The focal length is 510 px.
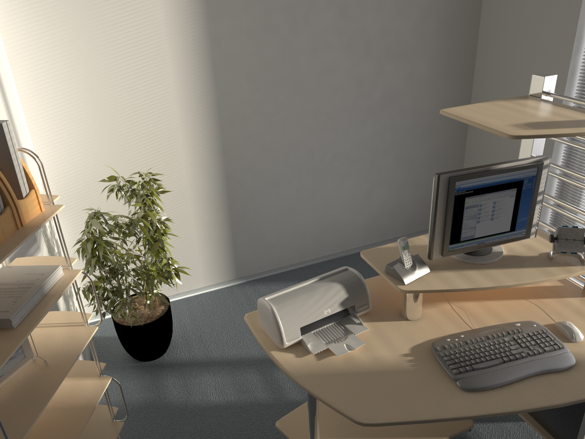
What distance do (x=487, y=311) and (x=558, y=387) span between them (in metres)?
0.43

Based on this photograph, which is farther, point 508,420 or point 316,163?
point 316,163

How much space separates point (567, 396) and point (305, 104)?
89.6 inches

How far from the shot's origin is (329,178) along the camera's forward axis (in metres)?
3.62

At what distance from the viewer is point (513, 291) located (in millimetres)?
2196

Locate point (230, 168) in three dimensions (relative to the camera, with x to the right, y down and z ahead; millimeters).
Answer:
(-403, -329, 3295)

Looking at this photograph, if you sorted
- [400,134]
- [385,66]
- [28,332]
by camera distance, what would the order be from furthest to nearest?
[400,134] > [385,66] > [28,332]

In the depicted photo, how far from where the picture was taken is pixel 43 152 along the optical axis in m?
2.83

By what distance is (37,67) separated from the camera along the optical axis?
2.65 m

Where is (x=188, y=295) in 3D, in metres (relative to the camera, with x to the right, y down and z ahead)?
(-0.73, 0.53, 3.53)

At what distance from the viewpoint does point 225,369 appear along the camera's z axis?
2.88m

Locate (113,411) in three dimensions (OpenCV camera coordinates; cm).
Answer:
(-74, 80, 210)

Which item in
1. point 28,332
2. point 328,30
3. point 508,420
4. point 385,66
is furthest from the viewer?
point 385,66

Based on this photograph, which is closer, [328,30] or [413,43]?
[328,30]

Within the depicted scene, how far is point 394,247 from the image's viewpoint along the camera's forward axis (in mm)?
2262

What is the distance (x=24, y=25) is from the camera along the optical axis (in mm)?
2550

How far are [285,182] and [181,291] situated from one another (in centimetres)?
105

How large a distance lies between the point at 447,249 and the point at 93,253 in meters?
1.67

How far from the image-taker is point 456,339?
190cm

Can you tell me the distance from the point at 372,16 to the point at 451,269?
1.90 metres

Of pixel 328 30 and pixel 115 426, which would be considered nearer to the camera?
pixel 115 426

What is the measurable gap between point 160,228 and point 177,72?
0.92 m

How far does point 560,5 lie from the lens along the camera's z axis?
2965mm
